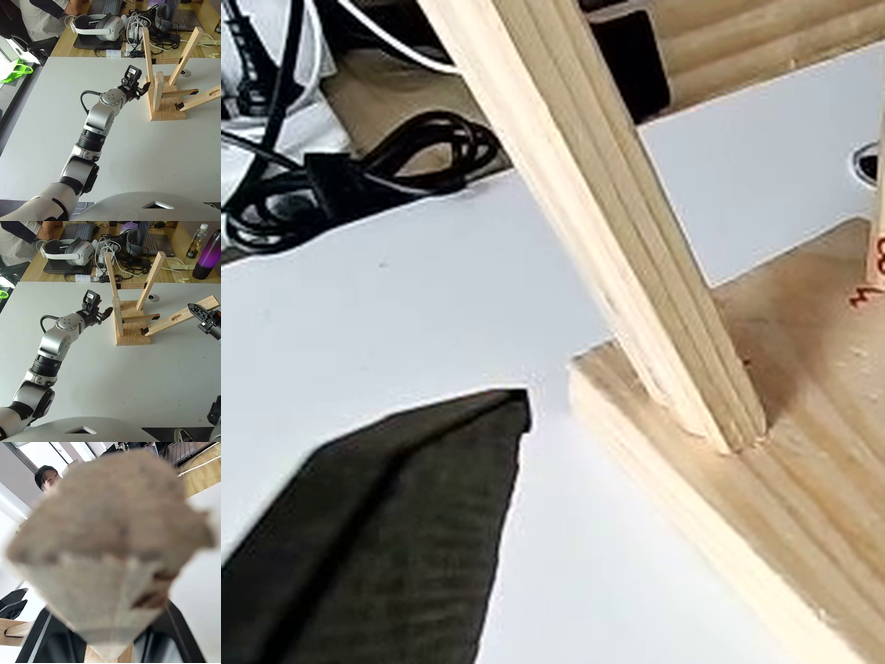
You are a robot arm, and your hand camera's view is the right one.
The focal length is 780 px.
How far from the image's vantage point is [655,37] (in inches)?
6.87

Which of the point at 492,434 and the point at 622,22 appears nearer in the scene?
the point at 492,434

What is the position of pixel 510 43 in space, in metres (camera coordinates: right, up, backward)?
(-0.006, 0.051, -0.151)

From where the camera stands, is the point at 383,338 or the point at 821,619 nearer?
the point at 821,619

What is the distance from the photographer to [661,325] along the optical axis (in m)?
0.190

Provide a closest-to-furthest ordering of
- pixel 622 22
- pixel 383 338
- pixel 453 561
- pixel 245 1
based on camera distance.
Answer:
pixel 453 561 → pixel 622 22 → pixel 383 338 → pixel 245 1

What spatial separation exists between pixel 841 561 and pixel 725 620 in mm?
40

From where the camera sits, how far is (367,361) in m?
0.322

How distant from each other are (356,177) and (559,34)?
0.270 m

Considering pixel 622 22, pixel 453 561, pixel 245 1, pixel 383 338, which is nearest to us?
pixel 453 561

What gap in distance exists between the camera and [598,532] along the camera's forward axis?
237 mm

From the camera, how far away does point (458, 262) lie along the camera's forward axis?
1.197 ft

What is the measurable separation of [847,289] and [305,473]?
222 mm

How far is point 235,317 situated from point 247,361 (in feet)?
0.103

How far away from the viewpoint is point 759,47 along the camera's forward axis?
0.184m

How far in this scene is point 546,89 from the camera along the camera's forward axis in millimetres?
156

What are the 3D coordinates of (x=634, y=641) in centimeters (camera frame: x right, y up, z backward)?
(2.1, -8.3, -20.6)

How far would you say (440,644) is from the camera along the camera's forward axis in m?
0.080

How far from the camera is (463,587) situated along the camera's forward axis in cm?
8.6

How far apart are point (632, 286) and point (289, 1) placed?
0.349 meters

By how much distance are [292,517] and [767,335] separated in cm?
20.1

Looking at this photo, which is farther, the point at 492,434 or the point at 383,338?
the point at 383,338

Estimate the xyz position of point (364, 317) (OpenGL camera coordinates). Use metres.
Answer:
(-0.072, 0.005, -0.345)
